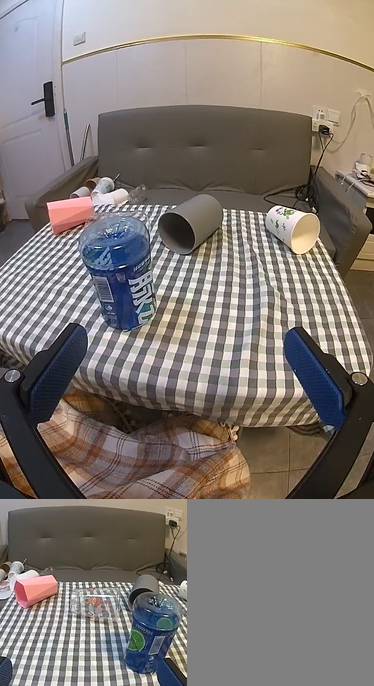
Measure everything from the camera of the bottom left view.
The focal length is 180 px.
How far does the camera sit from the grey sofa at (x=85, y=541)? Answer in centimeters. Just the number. 115
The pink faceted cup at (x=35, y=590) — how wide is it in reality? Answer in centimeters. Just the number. 6
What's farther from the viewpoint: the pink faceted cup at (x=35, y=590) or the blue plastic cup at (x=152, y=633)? pink faceted cup
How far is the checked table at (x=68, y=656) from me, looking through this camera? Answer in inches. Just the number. 11
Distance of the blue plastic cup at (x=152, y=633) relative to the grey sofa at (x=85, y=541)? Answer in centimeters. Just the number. 106
